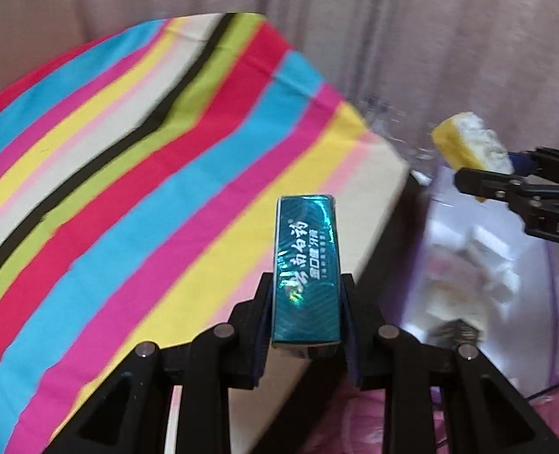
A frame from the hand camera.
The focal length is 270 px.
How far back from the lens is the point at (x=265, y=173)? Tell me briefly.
Close to 0.325 metres.
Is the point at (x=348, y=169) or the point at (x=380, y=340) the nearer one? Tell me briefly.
The point at (x=380, y=340) is nearer the lens.
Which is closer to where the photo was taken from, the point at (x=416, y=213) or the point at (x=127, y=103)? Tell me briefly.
That's the point at (x=416, y=213).
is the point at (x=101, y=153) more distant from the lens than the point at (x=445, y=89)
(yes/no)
No.
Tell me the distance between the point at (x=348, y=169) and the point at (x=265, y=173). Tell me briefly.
They're about 0.111 metres apart.
